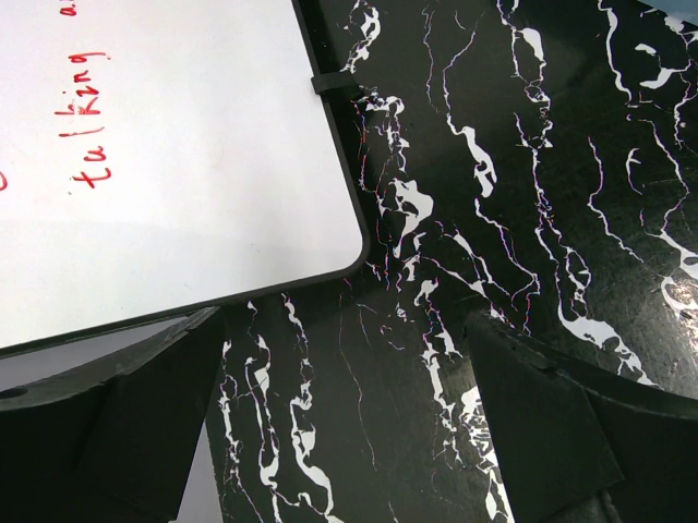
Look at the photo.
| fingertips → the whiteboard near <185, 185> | 18.2 cm |
